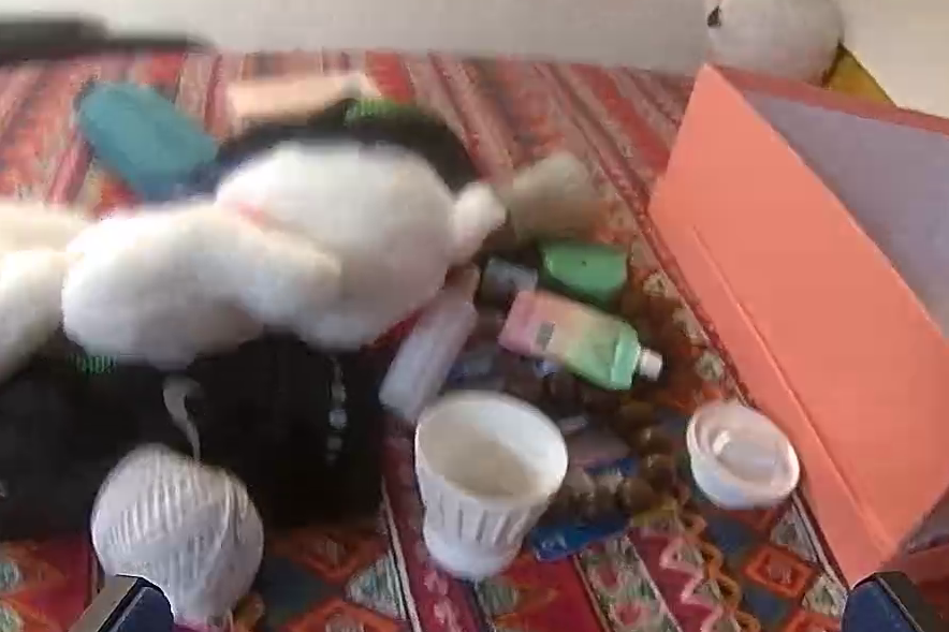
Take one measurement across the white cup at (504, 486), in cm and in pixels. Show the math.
Real size ≈ 5.7 cm
Edge pixels: (419, 486), (559, 486)
Apparent size = 559 - 419 = 140 px
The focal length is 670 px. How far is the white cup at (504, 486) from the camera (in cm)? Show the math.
Distance = focal length * real size / apparent size = 670 * 5.7 / 140 = 27.3 cm
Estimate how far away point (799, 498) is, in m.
0.34
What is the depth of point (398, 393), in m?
0.35
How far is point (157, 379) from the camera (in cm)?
29.8
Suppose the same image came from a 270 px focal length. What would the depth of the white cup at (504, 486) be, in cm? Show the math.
Distance = focal length * real size / apparent size = 270 * 5.7 / 140 = 11.0 cm
